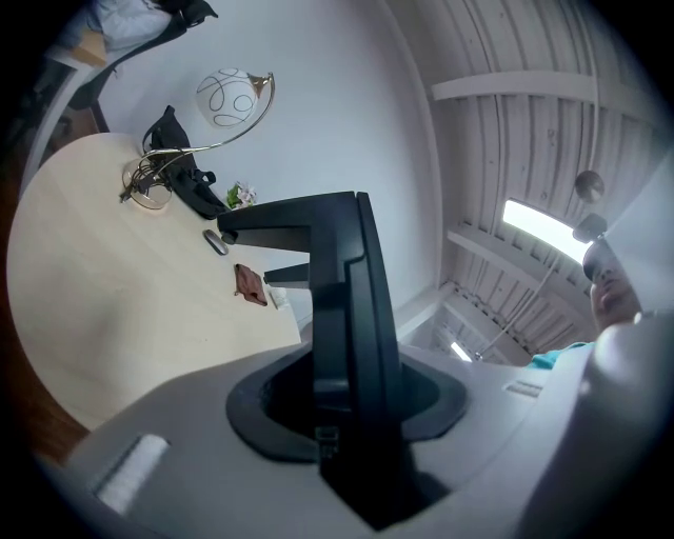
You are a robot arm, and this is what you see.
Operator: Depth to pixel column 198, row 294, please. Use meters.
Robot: 0.295
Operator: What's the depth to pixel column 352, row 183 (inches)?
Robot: 50.1
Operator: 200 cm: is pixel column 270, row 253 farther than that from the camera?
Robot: No
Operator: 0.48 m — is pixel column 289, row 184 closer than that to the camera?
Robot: No
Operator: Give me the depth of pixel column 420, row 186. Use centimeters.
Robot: 151.7
